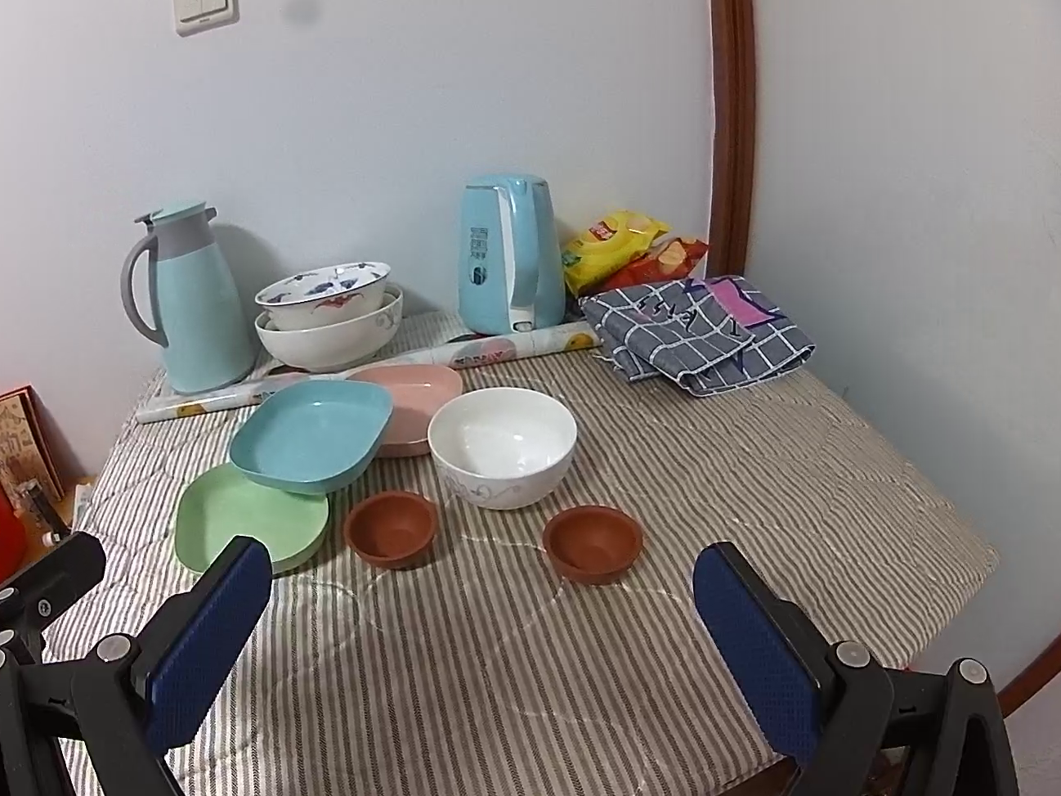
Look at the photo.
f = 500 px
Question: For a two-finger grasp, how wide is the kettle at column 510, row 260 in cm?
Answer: 12.8cm

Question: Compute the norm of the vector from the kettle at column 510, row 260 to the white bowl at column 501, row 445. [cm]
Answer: 25.1cm

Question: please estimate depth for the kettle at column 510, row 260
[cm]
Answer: 59.0cm

